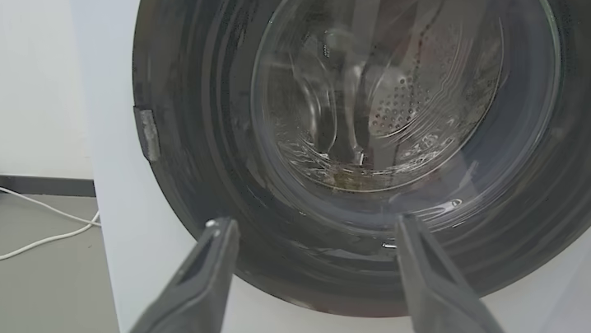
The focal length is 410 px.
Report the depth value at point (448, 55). Around 0.419 m
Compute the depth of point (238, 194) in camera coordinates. Around 0.430 m
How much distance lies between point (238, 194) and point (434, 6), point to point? Around 0.268 m
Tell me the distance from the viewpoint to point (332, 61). Around 0.427 m
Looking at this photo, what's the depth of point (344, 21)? Around 0.402 m
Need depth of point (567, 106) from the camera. Around 0.387 m
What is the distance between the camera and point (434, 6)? Around 0.389 m
